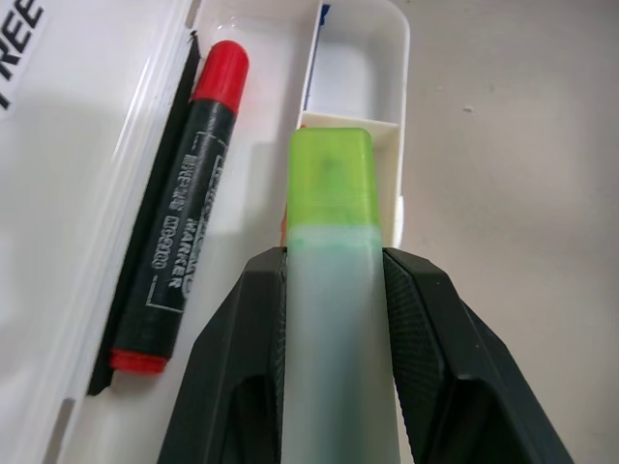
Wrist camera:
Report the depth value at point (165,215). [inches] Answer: approximately 4.5 inches
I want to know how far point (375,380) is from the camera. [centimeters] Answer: approximately 8.1 centimeters
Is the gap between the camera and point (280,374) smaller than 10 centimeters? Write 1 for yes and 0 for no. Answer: 1
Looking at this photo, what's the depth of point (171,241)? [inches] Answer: approximately 4.5 inches
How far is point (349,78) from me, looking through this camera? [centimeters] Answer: approximately 15.2 centimeters
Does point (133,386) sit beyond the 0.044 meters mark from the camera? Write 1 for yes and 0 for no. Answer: 1
